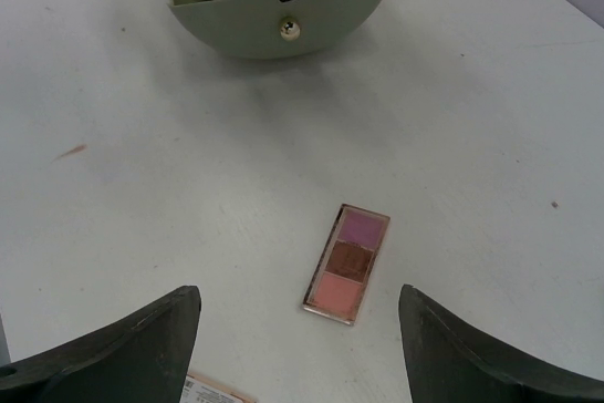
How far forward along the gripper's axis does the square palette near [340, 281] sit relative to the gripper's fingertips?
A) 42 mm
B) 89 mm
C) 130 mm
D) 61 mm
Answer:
C)
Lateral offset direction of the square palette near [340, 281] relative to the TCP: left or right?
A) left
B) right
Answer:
B)
